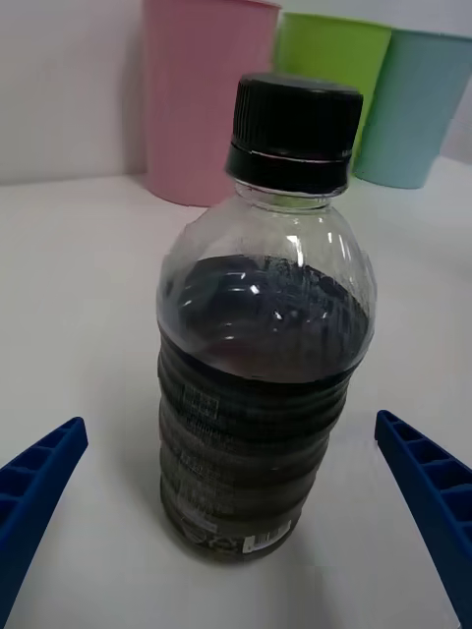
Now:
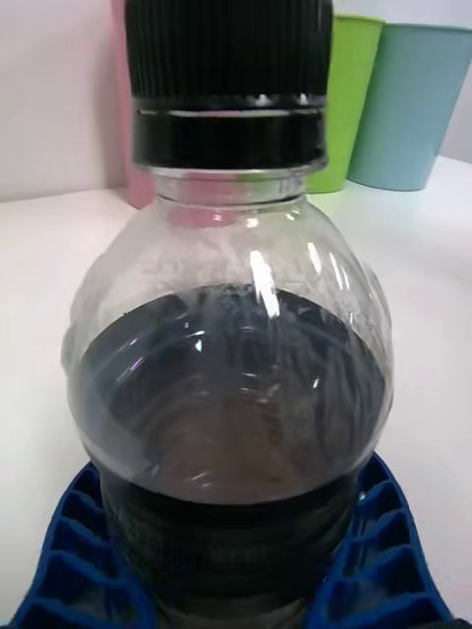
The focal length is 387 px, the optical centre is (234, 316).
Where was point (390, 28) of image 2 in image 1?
[398, 33]
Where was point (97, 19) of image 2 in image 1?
[126, 15]
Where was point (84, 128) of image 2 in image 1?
[108, 117]
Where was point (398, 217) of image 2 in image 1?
[398, 213]
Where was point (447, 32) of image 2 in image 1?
[452, 40]
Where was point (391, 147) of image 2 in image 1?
[395, 147]
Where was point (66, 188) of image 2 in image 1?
[89, 173]
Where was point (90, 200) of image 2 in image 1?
[112, 185]
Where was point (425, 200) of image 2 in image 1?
[424, 198]
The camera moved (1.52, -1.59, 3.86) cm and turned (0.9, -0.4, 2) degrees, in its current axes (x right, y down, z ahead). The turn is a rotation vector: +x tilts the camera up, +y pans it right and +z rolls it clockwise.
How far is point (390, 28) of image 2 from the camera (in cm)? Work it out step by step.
In image 1: (398, 33)
Lens distortion: small
Without the rotation = (398, 33) rotated by (-0.9, 0.4, -2) degrees = (390, 36)
Disparity in y = 36 - 28 = 8 px, too small to triangulate
Estimated depth: about 53.3 cm
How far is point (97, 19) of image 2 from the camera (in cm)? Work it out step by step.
In image 1: (126, 15)
Lens distortion: small
Without the rotation = (126, 15) rotated by (-0.9, 0.4, -2) degrees = (120, 29)
Disparity in x = 120 - 97 = 23 px
Pixels from centre = 120 - 234 = -114 px
Depth = (focal length * move right - pixels from centre * move ahead) / disparity = (387 * 1.52 - (-114) * 3.86) / 23 = (588.24 - (-440.04)) / 23 = 1028.28 / 23 = 44.7 cm
